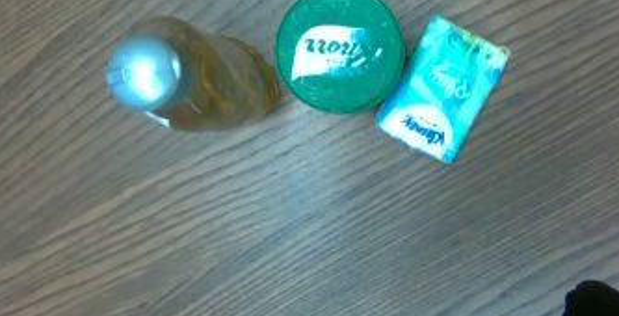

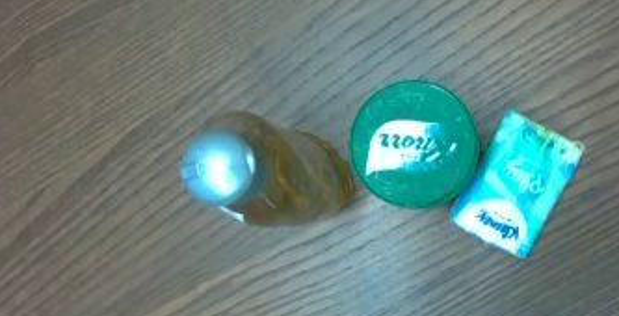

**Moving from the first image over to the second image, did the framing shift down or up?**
up

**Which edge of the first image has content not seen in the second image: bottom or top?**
bottom

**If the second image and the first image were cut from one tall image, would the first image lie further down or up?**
down

